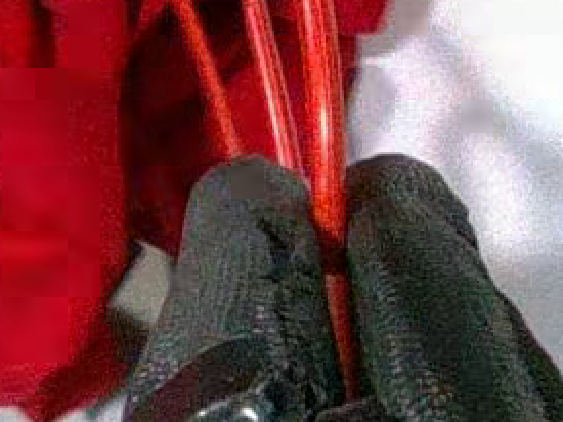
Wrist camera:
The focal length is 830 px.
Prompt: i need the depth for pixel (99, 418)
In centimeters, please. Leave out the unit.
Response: 28.9

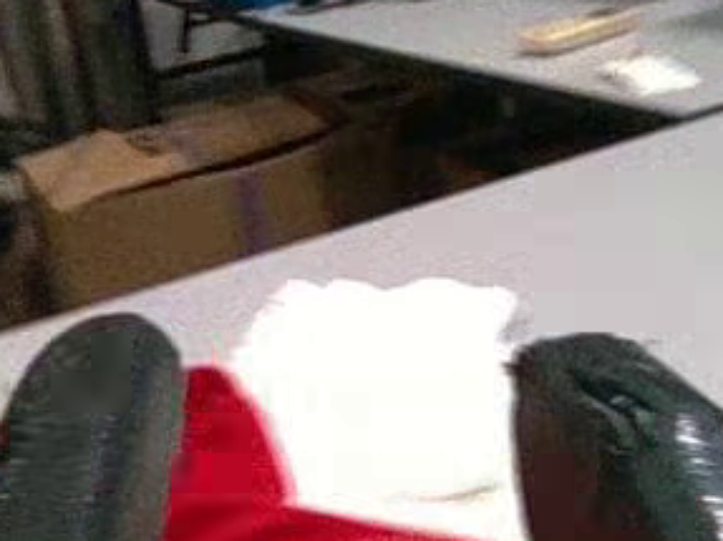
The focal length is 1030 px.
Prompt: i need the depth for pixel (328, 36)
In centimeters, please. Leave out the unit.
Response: 117.2

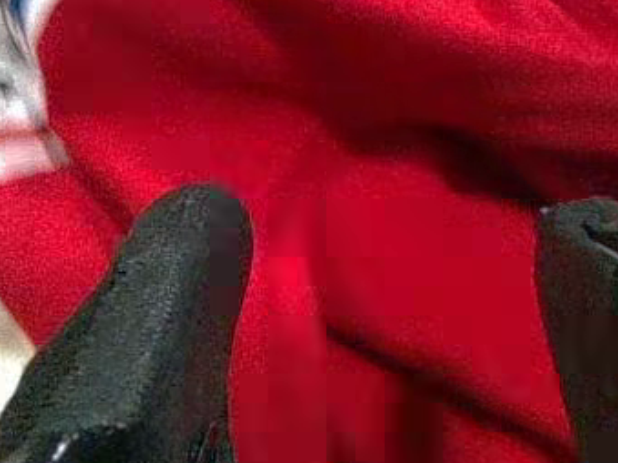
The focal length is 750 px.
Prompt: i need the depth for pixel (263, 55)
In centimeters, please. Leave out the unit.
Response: 15.5

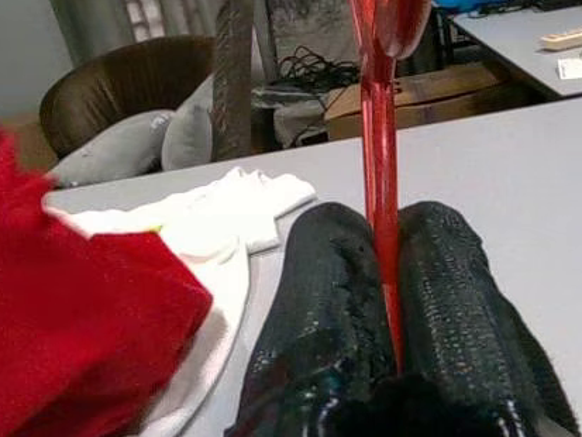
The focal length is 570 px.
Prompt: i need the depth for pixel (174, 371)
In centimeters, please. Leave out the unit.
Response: 33.5

